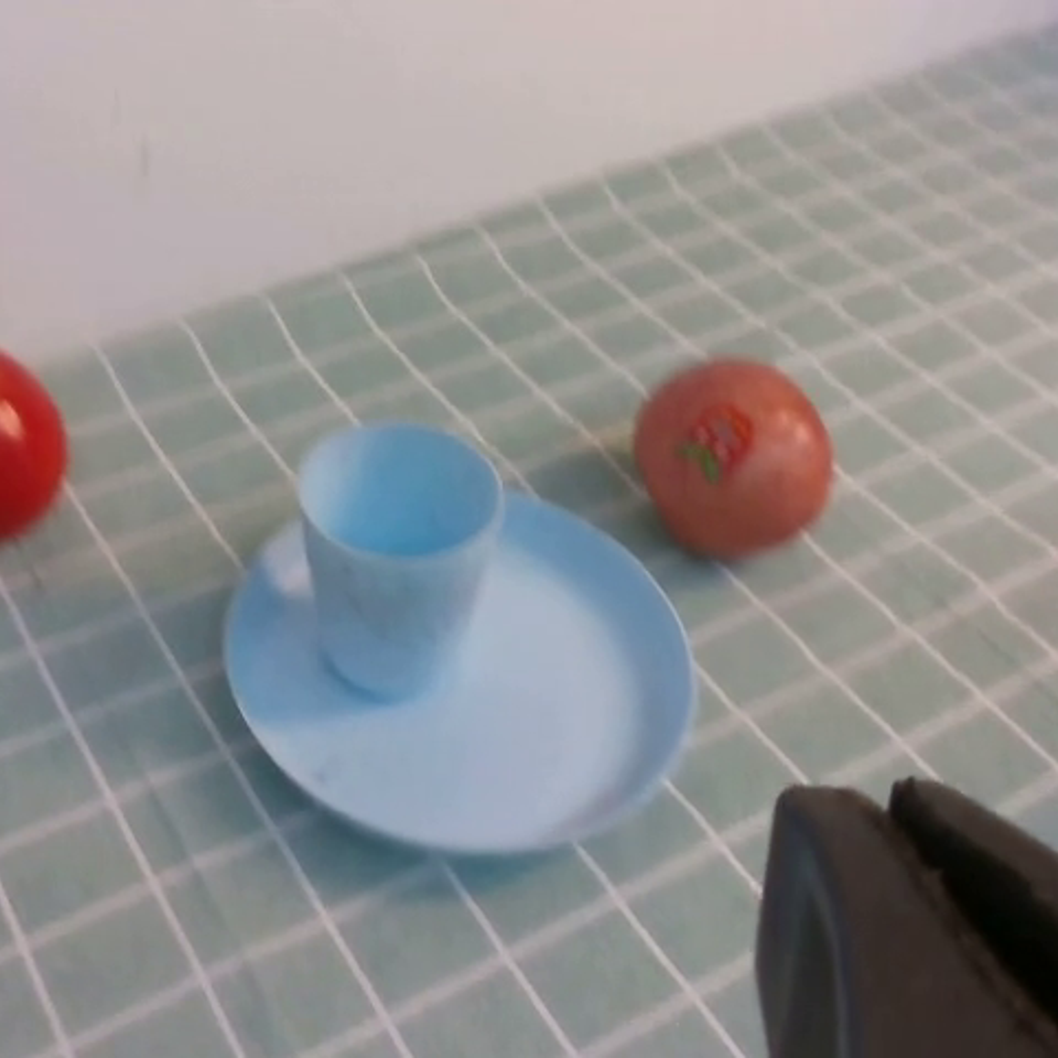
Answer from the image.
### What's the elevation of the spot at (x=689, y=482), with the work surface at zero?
42 mm

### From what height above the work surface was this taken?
420 mm

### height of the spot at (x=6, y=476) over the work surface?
41 mm

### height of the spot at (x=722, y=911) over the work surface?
0 mm

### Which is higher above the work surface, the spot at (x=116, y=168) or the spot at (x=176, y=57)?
the spot at (x=176, y=57)

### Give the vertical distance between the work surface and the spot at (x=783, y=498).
46 mm

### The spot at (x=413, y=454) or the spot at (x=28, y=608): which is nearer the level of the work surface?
the spot at (x=28, y=608)

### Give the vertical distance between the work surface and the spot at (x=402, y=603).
66 mm

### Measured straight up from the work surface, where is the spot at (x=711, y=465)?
53 mm

